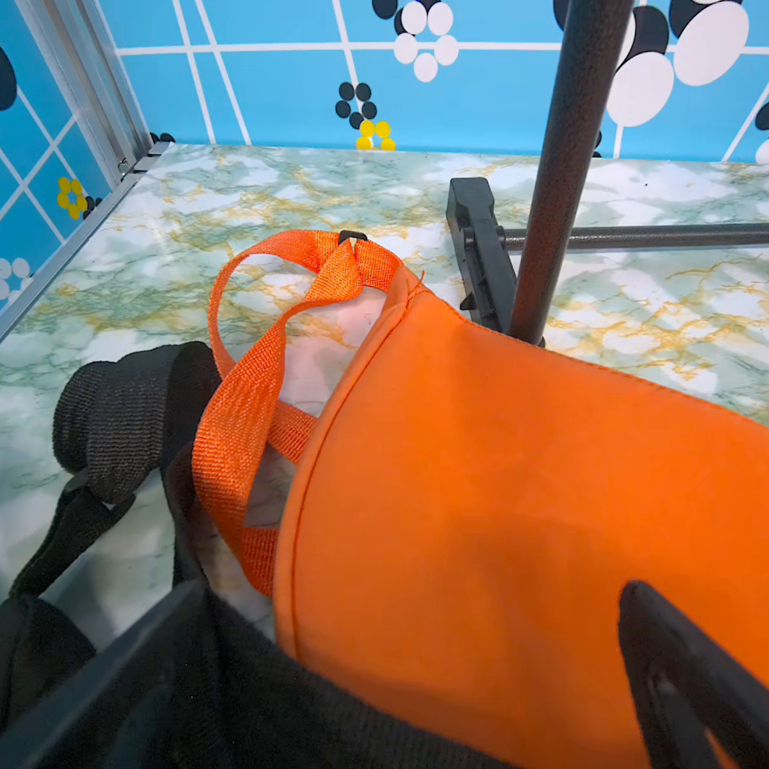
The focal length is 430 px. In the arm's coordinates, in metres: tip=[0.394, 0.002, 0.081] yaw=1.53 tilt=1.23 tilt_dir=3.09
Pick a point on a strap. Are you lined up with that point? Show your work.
Strap: pixel (248, 420)
Where the gripper would land if lowered straight down: (399, 671)
Gap right in the image: about -0.062 m
Gap up in the image: about 0.076 m
Image right, in the arm's axes = (cos(yaw), sin(yaw)) = (cos(1.53), sin(1.53)) = (0.041, 0.999)
Image up, in the arm's axes = (-sin(yaw), cos(yaw)) = (-0.999, 0.041)
Move = gap right * image right + gap up * image up = -0.062 * (0.041, 0.999) + 0.076 * (-0.999, 0.041) = (-0.078, -0.059) m
Goal = tip + move = (0.394, 0.002) + (-0.078, -0.059) = (0.316, -0.057) m
Length of the move = sqrt((-0.078)^2 + (-0.059)^2) = 0.098 m
Lined up (within 0.02 m)? 0.098 >= 0.02, so no
